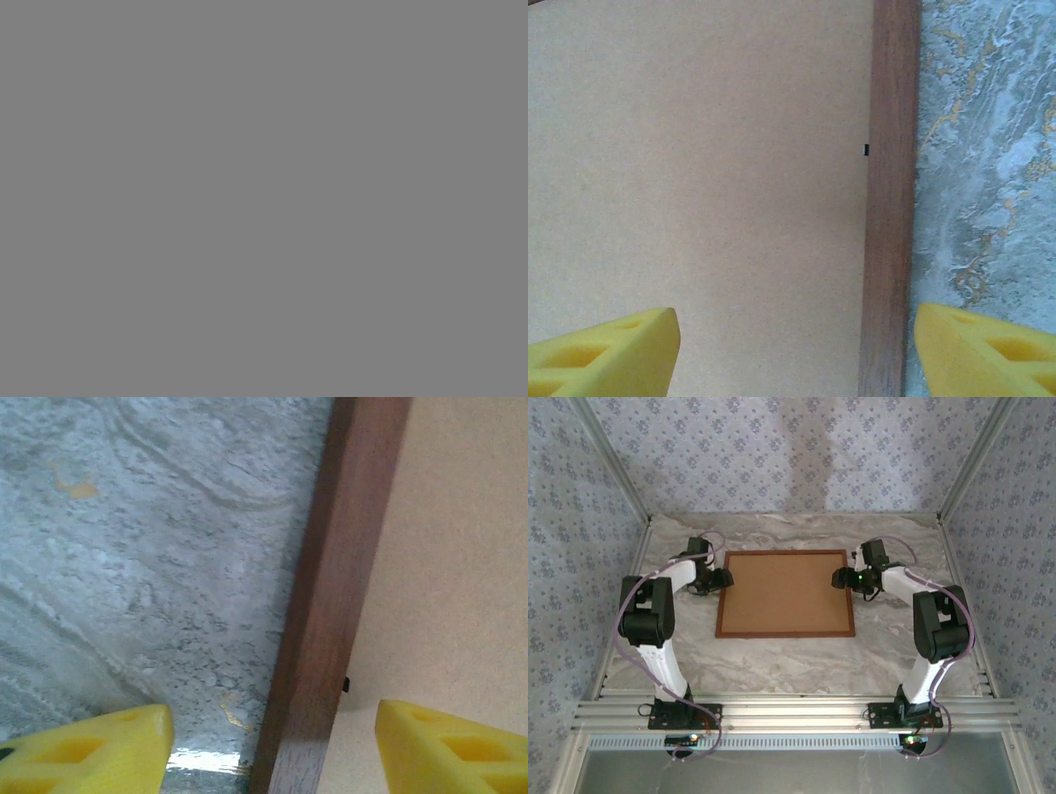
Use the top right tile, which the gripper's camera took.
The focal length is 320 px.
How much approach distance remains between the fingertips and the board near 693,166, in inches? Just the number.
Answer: 3.1
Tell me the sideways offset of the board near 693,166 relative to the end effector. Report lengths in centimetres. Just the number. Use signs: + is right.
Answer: -4.9
